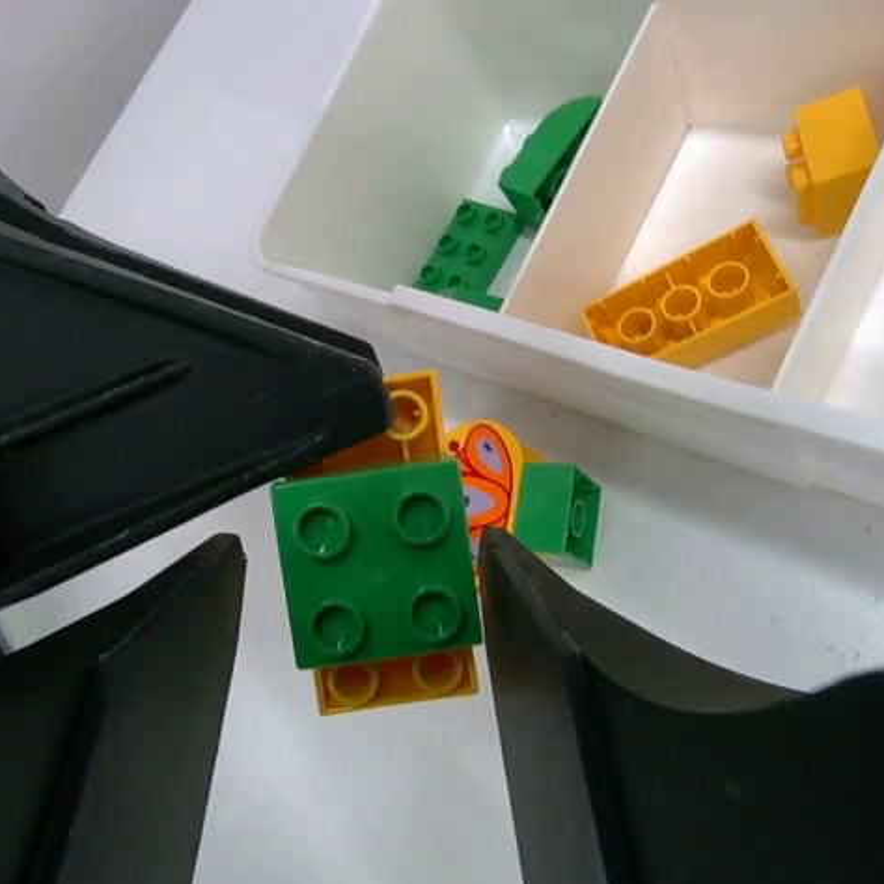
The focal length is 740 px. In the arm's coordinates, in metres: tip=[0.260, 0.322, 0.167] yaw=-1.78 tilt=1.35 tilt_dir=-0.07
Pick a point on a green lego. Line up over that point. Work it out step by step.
Green lego: at (375, 560)
Spot straight below the gripper: (360, 548)
Error right in the picture ≈ 0.016 m
Error up in the picture ≈ -0.010 m
Picture right, in the arm's axes = (cos(yaw), sin(yaw)) = (cos(-1.78), sin(-1.78)) = (-0.208, -0.978)
Picture up, in the arm's axes = (-sin(yaw), cos(yaw)) = (0.978, -0.208)
Move = error right × picture right + error up × picture up = 0.016 × (-0.208, -0.978) + (-0.010) × (0.978, -0.208) = (-0.013, -0.014) m
Target = tip + move = (0.260, 0.322) + (-0.013, -0.014) = (0.247, 0.308) m
Length of the move = √((-0.013)² + (-0.014)²) = 0.019 m
Already lined up (within 0.02 m)? 0.019 < 0.02, so yes
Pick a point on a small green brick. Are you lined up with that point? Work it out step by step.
Small green brick: at (467, 260)
Spot straight below the gripper: (360, 548)
Error right in the picture ≈ -0.024 m (measured in the arm's xy plane; from this camera angle, the point appears right of the landing spot)
Error up in the picture ≈ 0.164 m
Picture right, in the arm's axes = (cos(yaw), sin(yaw)) = (cos(-1.78), sin(-1.78)) = (-0.208, -0.978)
Picture up, in the arm's axes = (-sin(yaw), cos(yaw)) = (0.978, -0.208)
Move = error right × picture right + error up × picture up = -0.024 × (-0.208, -0.978) + 0.164 × (0.978, -0.208) = (0.165, -0.011) m
Target = tip + move = (0.260, 0.322) + (0.165, -0.011) = (0.425, 0.311) m
Length of the move = √(0.165² + (-0.011)²) = 0.165 m
Lined up (within 0.02 m)? 0.165 ≥ 0.02, so no
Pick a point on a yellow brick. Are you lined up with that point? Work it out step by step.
Yellow brick: at (715, 299)
Spot straight below the gripper: (360, 548)
Error right in the picture ≈ 0.068 m
Error up in the picture ≈ 0.103 m
Picture right, in the arm's axes = (cos(yaw), sin(yaw)) = (cos(-1.78), sin(-1.78)) = (-0.208, -0.978)
Picture up, in the arm's axes = (-sin(yaw), cos(yaw)) = (0.978, -0.208)
Move = error right × picture right + error up × picture up = 0.068 × (-0.208, -0.978) + 0.103 × (0.978, -0.208) = (0.087, -0.088) m
Target = tip + move = (0.260, 0.322) + (0.087, -0.088) = (0.347, 0.234) m
Length of the move = √(0.087² + (-0.088)²) = 0.124 m
Lined up (within 0.02 m)? 0.124 ≥ 0.02, so no
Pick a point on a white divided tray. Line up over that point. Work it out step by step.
White divided tray: at (860, 433)
Spot straight below the gripper: (360, 548)
Error right in the picture ≈ 0.092 m
Error up in the picture ≈ 0.021 m
Picture right, in the arm's axes = (cos(yaw), sin(yaw)) = (cos(-1.78), sin(-1.78)) = (-0.208, -0.978)
Picture up, in the arm's axes = (-sin(yaw), cos(yaw)) = (0.978, -0.208)
Move = error right × picture right + error up × picture up = 0.092 × (-0.208, -0.978) + 0.021 × (0.978, -0.208) = (0.001, -0.094) m
Target = tip + move = (0.260, 0.322) + (0.001, -0.094) = (0.261, 0.228) m
Length of the move = √(0.001² + (-0.094)²) = 0.094 m
Already lined up (within 0.02 m)? 0.094 ≥ 0.02, so no
